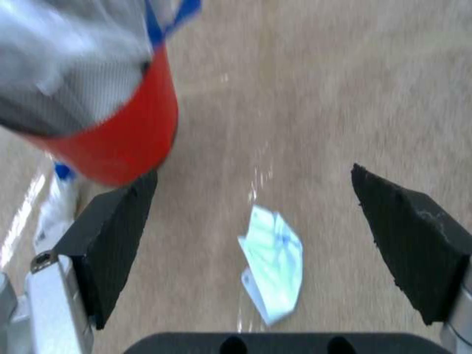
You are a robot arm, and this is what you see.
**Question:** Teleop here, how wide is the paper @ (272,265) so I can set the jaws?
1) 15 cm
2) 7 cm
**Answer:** 2

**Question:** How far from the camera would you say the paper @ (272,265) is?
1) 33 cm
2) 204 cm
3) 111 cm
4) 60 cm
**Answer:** 1

